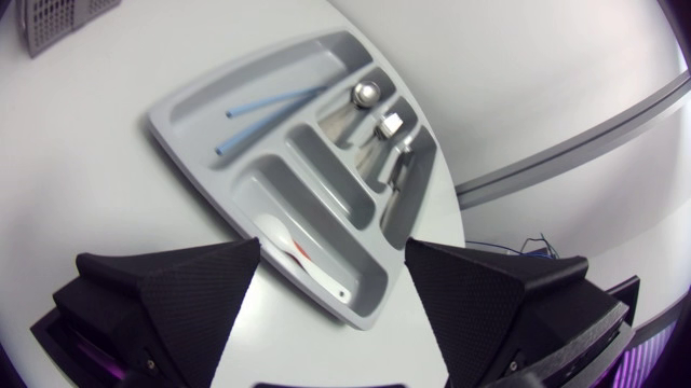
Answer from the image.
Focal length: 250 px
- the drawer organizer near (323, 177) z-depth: 26 cm
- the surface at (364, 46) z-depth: 37 cm
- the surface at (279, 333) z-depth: 18 cm
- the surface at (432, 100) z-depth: 66 cm
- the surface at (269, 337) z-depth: 18 cm
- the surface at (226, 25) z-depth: 26 cm
